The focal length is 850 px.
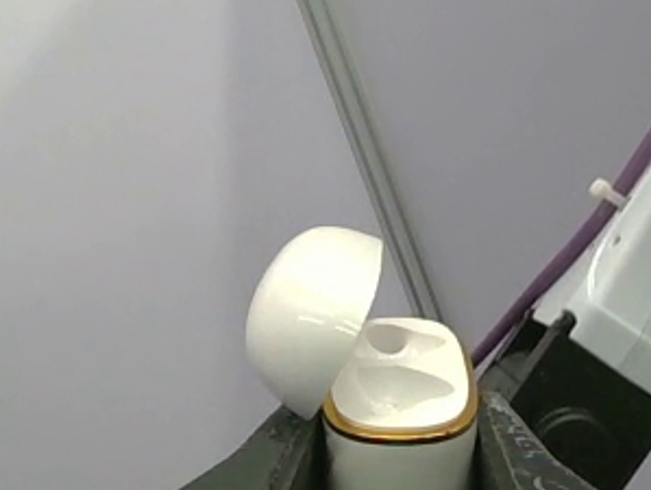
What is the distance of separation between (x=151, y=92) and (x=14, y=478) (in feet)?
1.345

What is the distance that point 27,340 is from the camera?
0.773m

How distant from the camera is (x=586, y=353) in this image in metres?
0.307

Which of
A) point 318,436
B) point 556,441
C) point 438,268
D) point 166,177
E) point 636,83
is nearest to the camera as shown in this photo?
point 318,436

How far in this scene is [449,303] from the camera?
1081 mm

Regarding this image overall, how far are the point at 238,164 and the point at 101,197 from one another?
175mm

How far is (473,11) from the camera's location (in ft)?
3.138

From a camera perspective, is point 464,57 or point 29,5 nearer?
point 29,5

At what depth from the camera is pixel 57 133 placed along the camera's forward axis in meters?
0.837

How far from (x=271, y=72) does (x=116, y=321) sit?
370 mm

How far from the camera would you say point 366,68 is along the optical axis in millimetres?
1080

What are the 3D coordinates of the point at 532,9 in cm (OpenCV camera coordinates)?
(22.1, -25.0, 90.4)

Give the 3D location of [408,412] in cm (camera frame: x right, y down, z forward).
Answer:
(1.1, 2.3, 11.5)

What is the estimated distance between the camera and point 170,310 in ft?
2.872

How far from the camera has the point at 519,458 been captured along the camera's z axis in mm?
106

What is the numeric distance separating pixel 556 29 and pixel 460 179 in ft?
0.703

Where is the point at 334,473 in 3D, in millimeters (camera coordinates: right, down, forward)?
(1, 32, 116)

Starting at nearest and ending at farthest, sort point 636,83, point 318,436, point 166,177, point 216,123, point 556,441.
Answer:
point 318,436
point 556,441
point 636,83
point 166,177
point 216,123

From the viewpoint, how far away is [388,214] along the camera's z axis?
1.093m

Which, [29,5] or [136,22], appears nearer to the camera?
[29,5]

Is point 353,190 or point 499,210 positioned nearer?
point 499,210

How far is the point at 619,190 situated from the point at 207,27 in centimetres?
71.6

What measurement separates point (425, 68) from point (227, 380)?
0.433 metres
